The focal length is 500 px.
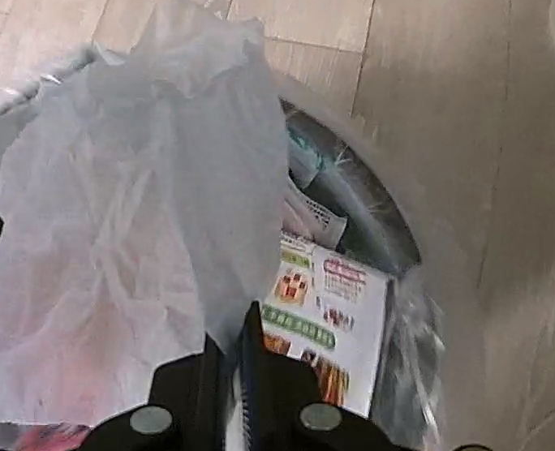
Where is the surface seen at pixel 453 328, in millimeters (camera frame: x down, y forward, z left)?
(36, 165, -63)

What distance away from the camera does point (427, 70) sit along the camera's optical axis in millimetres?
479

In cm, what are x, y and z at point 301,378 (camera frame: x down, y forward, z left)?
(3.1, 9.9, -0.5)

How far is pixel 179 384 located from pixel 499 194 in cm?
44.2

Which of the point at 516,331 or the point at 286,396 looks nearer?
the point at 286,396

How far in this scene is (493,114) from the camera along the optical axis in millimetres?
467

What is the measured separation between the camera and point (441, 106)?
47.4cm

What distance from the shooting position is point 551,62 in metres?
0.465

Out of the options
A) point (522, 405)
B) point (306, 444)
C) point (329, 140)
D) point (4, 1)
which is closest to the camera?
point (306, 444)

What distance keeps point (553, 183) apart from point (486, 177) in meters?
0.078

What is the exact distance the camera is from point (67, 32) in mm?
540

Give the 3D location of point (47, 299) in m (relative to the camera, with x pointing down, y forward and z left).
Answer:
(0.027, 0.162, 0.081)

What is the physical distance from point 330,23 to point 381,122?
124mm

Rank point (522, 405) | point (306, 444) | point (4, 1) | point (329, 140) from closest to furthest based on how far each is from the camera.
1. point (306, 444)
2. point (329, 140)
3. point (522, 405)
4. point (4, 1)

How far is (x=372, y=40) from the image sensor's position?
0.490 m

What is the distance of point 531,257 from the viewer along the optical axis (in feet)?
1.476

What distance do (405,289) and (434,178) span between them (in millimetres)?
326

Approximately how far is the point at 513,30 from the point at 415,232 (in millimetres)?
429

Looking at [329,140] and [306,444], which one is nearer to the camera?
[306,444]

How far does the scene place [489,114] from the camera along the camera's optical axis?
1.533 ft

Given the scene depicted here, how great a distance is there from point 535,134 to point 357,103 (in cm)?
19.3

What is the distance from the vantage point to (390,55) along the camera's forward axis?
485mm

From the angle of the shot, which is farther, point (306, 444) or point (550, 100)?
point (550, 100)
